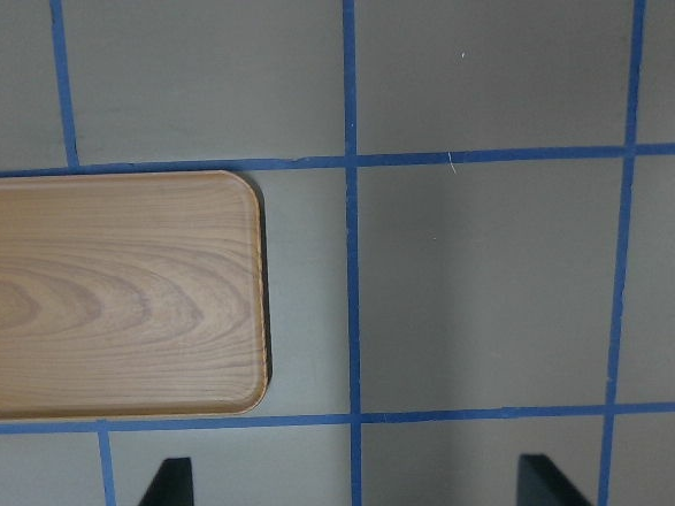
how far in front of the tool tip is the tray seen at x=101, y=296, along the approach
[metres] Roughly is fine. 0.32 m.
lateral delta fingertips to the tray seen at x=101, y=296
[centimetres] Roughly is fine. Left: 20 cm.
